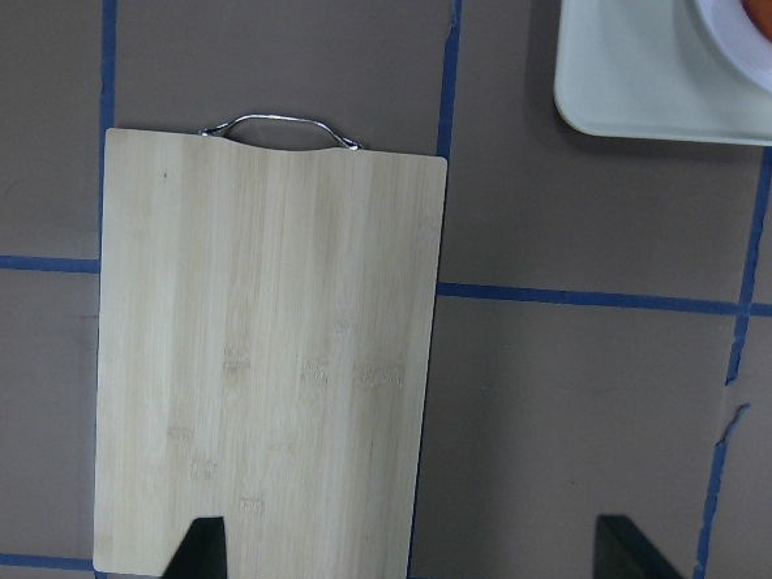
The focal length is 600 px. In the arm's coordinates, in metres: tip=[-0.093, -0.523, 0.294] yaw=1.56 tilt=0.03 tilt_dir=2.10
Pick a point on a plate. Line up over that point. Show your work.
Plate: pixel (733, 31)
Going straight down, the gripper lands at: (367, 355)
Offset right in the image ~ 0.264 m
Offset up in the image ~ 0.227 m
Image right, in the arm's axes = (cos(yaw), sin(yaw)) = (cos(1.56), sin(1.56)) = (0.011, 1.000)
Image up, in the arm's axes = (-sin(yaw), cos(yaw)) = (-1.000, 0.011)
Move = offset right * image right + offset up * image up = 0.264 * (0.011, 1.000) + 0.227 * (-1.000, 0.011) = (-0.224, 0.266) m
Goal = tip + move = (-0.093, -0.523) + (-0.224, 0.266) = (-0.317, -0.257) m
Length of the move = sqrt((-0.224)**2 + 0.266**2) = 0.348 m
Lined up before the move (within 0.02 m)? 0.348 >= 0.02, so no
